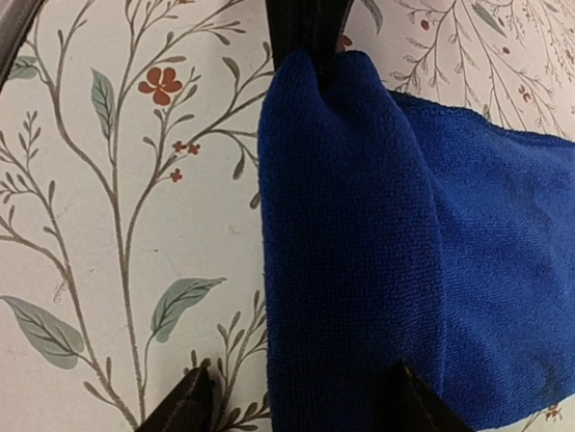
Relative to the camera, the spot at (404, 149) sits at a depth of 93 mm.
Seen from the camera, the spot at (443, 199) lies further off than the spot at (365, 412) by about 37 mm.
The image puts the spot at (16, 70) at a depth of 102 mm.
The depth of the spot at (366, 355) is 82 mm.
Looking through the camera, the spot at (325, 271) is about 86 mm away.
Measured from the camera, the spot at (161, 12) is 123 mm away.
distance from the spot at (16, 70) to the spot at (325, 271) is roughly 136 mm
